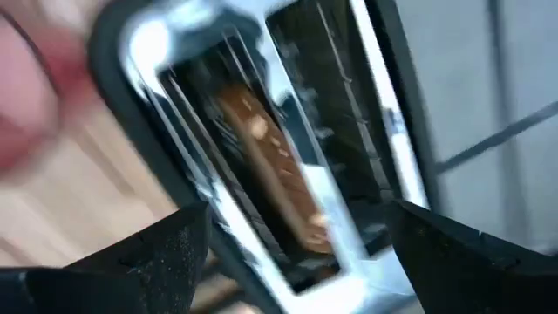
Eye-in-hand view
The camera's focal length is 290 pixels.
Input: For alignment with the toast slice @ <271, 170>, is a left correction of the hand required? Write 1 for yes and 0 for no.
Output: 1
Input: How far ahead of your fingertips is the toast slice @ <271, 170>, counting only the way the gripper faces in cm? Don't use digits.
Output: Three centimetres
